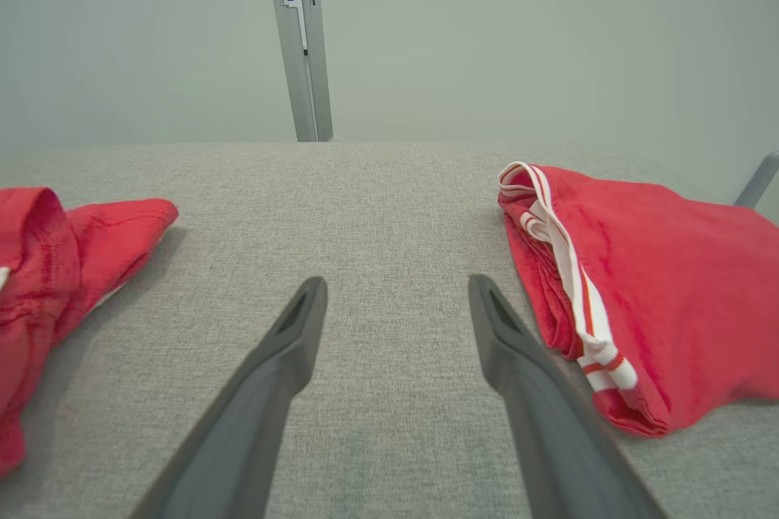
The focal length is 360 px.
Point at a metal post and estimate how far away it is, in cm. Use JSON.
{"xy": [298, 70], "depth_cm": 64.2}
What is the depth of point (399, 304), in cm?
19.8
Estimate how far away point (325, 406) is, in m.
0.156
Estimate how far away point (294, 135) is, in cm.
71.6
